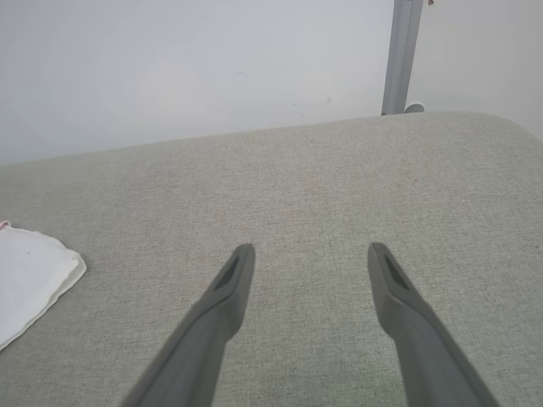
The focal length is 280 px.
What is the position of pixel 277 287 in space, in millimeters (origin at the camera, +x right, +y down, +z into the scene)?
(5, 60, 202)

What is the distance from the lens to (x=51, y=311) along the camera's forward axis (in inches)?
8.85

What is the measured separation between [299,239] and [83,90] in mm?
478

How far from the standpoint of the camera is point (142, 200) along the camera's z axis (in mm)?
291

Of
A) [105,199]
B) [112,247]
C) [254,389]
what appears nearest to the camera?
[254,389]

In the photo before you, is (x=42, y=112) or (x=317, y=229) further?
(x=42, y=112)

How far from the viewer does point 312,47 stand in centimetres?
44.1

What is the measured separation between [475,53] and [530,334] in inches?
21.53

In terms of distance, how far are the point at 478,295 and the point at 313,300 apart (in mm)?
113

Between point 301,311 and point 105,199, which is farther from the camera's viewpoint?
point 105,199

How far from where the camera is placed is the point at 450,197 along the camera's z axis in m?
0.235

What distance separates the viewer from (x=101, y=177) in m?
0.336

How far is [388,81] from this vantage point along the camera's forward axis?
1.640ft

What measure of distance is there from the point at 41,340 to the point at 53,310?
22 mm

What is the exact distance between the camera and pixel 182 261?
23.2 centimetres

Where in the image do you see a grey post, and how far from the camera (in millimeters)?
(402, 57), 483 millimeters

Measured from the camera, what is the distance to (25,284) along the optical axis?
22.8cm

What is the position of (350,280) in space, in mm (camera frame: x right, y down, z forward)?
(57, 55, 196)
